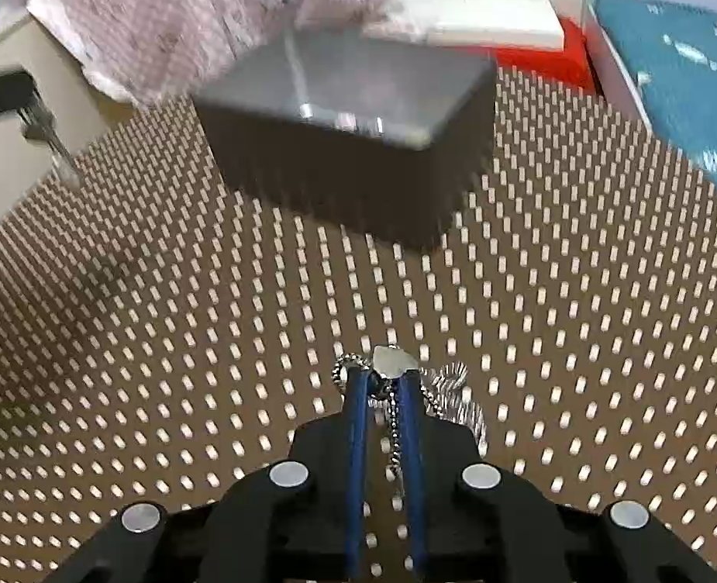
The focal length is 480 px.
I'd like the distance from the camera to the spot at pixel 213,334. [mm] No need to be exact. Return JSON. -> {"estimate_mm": 225}
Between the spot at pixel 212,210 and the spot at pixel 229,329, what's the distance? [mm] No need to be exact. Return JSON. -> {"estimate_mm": 91}
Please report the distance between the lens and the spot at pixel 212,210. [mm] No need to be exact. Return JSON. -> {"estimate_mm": 279}
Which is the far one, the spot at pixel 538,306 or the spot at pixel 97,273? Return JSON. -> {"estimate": "spot at pixel 97,273"}
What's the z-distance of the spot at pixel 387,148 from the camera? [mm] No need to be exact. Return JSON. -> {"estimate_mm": 190}
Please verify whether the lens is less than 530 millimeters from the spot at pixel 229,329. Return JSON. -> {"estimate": true}
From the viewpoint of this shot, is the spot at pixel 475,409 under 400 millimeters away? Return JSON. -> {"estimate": true}
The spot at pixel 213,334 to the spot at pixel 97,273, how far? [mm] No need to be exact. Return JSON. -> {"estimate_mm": 101}
